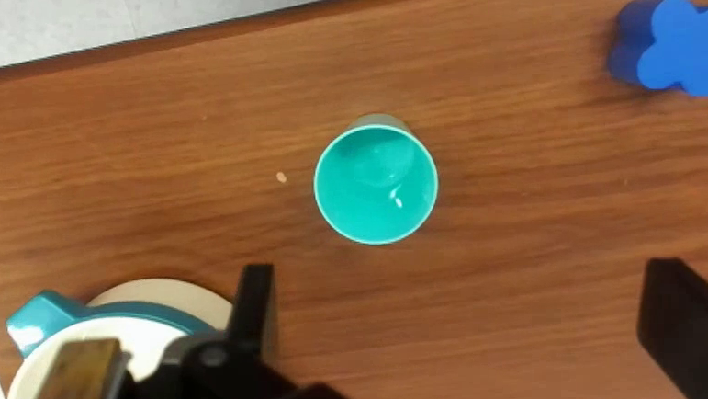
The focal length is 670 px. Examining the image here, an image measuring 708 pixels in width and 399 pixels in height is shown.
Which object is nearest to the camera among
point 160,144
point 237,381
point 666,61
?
point 237,381

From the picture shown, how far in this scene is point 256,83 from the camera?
1.064ft

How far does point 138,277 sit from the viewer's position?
1.165 feet

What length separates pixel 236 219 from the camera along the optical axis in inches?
13.49

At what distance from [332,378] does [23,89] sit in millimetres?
217

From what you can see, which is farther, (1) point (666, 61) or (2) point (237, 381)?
(1) point (666, 61)

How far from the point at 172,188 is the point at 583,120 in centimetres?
20.4

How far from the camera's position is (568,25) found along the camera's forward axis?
0.308m

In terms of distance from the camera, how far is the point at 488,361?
0.353 m

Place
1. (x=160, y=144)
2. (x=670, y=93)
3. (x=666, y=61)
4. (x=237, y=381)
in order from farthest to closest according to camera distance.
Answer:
(x=160, y=144) → (x=670, y=93) → (x=666, y=61) → (x=237, y=381)

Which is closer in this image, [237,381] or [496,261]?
[237,381]

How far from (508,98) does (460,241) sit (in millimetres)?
73

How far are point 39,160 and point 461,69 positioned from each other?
216 millimetres

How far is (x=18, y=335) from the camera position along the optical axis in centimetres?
30.6

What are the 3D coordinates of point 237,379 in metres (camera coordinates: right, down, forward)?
(-0.018, 0.028, 0.105)

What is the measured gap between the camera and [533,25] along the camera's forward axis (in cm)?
30.9

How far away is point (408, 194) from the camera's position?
0.963 ft

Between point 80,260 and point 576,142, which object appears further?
point 80,260

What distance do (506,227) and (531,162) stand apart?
3.4 cm

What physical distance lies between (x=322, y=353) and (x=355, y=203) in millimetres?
109

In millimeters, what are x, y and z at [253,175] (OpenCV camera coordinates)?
(-50, -12, 336)

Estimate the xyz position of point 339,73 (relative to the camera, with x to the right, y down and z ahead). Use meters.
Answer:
(-0.007, -0.060, 0.320)

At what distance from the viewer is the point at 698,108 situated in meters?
0.313
